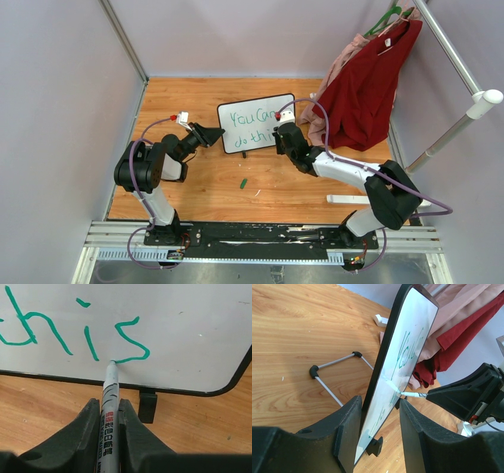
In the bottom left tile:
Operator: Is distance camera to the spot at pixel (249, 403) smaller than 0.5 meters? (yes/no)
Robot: yes
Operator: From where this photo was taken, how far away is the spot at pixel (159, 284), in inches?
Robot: about 5.7 inches
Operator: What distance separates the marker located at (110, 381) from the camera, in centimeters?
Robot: about 16.6 centimeters
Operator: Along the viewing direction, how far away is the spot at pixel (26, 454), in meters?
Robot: about 0.077 meters
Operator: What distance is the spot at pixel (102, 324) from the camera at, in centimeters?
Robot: about 16.7 centimeters
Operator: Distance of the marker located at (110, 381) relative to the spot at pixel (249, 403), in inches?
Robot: about 5.5 inches
